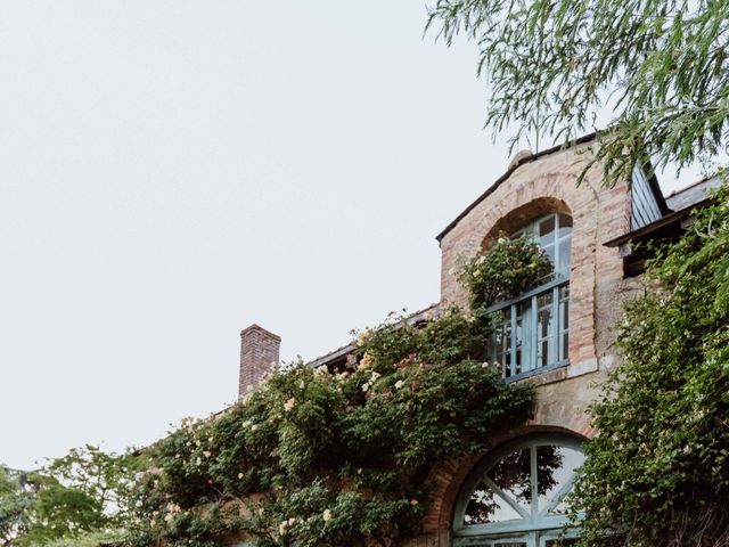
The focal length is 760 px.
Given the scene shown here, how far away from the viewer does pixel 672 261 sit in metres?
6.77

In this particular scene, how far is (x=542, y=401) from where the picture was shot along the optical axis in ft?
29.2

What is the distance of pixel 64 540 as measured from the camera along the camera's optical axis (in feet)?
52.6

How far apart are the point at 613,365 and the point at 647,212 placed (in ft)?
8.55

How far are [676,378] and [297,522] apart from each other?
18.3ft

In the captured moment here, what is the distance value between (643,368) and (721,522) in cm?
145

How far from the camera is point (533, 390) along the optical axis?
9016mm

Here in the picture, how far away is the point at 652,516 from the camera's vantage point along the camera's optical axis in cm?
677

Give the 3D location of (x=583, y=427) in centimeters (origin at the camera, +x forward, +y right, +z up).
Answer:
(832, 239, -169)

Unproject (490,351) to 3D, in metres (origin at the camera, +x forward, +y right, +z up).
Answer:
(10.09, 1.67, -1.03)

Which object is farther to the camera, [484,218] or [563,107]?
[484,218]

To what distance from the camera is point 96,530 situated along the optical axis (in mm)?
16953

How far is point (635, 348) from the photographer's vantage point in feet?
24.4

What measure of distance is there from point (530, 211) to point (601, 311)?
230 centimetres

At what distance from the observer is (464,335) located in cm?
988

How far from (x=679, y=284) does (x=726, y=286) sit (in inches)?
97.2

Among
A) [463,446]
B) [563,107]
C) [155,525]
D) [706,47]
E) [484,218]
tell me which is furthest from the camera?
[155,525]

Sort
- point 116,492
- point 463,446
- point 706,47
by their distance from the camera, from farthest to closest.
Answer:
point 116,492 → point 463,446 → point 706,47

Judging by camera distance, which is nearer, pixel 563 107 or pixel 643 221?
pixel 563 107

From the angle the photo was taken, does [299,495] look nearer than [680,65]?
No

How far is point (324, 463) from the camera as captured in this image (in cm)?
1064

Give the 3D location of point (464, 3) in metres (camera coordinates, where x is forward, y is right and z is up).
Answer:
(6.98, 0.91, 2.47)

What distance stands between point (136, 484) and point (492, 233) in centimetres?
911
